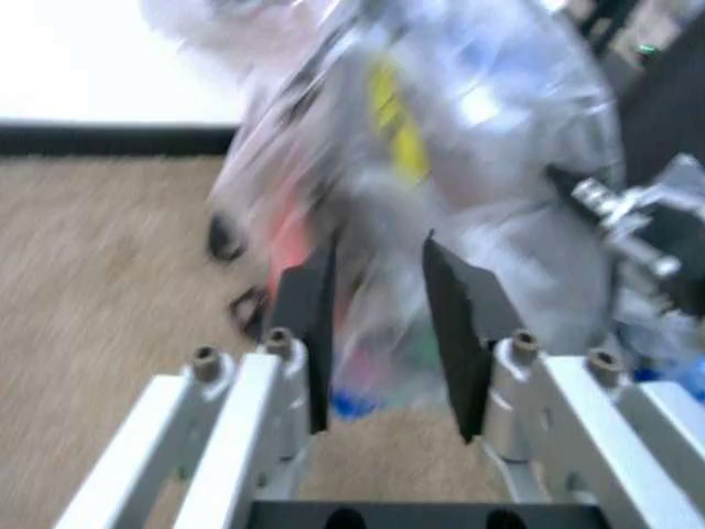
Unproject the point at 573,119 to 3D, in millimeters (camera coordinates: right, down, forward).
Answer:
(165, -81, 267)

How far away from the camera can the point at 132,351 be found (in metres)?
0.452

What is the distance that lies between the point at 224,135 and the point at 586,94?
499mm

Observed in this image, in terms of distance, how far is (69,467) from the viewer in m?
0.383

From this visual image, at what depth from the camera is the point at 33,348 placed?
418mm

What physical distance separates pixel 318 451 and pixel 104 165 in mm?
450

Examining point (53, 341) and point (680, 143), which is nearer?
point (53, 341)

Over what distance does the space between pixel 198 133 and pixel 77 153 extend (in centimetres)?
16.8

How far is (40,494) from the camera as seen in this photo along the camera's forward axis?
0.368m

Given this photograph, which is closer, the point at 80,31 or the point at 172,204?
the point at 80,31

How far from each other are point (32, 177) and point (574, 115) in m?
0.652

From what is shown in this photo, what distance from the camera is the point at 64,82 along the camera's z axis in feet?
1.462

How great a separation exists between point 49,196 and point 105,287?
0.436ft

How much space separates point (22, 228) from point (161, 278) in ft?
0.576

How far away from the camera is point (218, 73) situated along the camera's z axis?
50.6cm

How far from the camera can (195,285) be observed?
1.686 feet

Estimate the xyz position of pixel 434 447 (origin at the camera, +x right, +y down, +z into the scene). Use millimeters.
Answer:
(125, 208, 543)

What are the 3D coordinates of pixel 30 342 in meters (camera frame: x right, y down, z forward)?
(-0.381, 0.069, 0.419)

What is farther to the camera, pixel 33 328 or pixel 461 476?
pixel 461 476

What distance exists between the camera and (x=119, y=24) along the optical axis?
1.384 feet

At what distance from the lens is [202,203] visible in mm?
571
